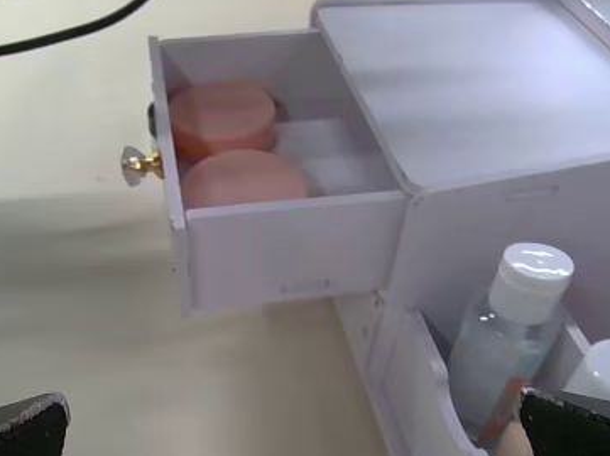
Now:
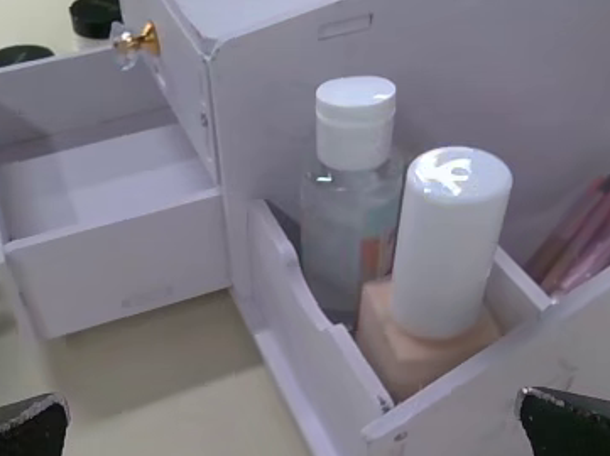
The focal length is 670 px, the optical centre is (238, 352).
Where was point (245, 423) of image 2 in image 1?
out of view
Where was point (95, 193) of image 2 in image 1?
hidden
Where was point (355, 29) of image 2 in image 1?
[540, 196]
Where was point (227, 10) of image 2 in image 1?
[430, 158]
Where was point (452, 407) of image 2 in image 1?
out of view
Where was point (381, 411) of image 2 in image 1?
out of view
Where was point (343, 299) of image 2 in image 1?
[480, 420]
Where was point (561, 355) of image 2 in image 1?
out of view
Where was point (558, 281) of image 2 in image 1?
out of view
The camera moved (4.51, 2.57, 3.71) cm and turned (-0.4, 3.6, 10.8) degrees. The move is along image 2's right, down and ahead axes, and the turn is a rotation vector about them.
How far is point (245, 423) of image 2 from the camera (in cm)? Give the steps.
Same point in image 1: out of view, so can't triangulate
Depth by eye: about 25.9 cm
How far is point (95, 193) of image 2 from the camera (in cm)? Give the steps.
Same point in image 1: hidden, so can't triangulate
Depth by eye: about 32.8 cm
